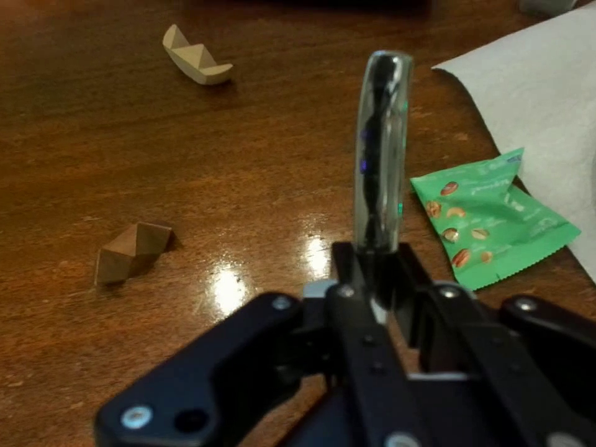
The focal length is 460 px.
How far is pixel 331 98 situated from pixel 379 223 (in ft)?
0.87

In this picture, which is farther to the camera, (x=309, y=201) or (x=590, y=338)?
(x=309, y=201)

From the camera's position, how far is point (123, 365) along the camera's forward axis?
30.5cm

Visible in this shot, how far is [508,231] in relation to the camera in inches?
12.69

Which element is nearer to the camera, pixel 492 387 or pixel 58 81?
pixel 492 387

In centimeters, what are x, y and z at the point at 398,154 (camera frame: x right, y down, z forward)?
(3.3, -2.2, 14.8)

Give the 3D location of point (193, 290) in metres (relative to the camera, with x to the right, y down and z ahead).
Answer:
(-0.075, 0.048, 0.326)

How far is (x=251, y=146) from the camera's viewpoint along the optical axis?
37.6 centimetres

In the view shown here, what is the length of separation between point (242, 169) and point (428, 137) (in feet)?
0.50

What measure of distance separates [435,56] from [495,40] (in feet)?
0.19

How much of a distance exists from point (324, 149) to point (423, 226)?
101 millimetres

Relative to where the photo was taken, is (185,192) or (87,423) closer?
(87,423)

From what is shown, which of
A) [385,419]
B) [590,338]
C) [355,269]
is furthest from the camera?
[355,269]

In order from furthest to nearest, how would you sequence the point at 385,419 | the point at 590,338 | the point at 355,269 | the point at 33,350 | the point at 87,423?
the point at 33,350, the point at 87,423, the point at 355,269, the point at 590,338, the point at 385,419

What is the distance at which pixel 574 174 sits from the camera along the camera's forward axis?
35.2 centimetres

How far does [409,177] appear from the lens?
1.178ft

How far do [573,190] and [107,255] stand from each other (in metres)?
0.34

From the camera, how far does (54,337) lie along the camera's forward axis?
31.4 cm

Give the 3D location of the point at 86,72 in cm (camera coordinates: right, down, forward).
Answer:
(-19.5, -13.9, 41.6)

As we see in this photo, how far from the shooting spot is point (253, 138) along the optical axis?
380mm

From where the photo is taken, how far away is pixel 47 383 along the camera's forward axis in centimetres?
30.2

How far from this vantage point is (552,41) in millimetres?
410

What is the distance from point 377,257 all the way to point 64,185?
0.996ft
